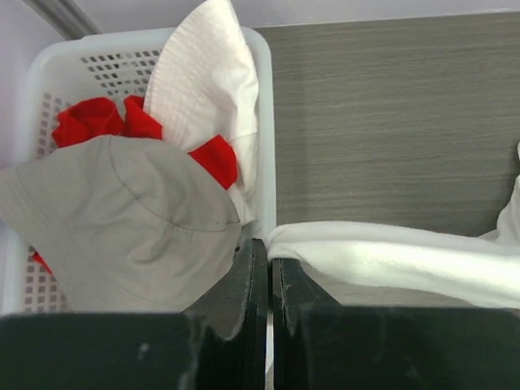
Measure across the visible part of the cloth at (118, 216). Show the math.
Real size ≈ 17.0 cm
Edge pixels: (53, 269), (190, 159)
Size in pixels = √((190 − 53)² + (269 − 159)²) = 176 px
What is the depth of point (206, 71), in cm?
38.9
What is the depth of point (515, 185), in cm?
44.1
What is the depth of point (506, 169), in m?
0.45
